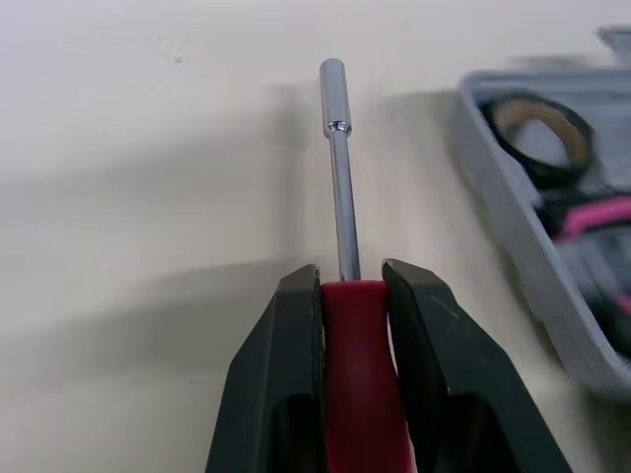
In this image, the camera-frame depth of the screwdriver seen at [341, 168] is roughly 111 mm.
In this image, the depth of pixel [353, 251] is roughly 103 mm.
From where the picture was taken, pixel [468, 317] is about 69 mm away.
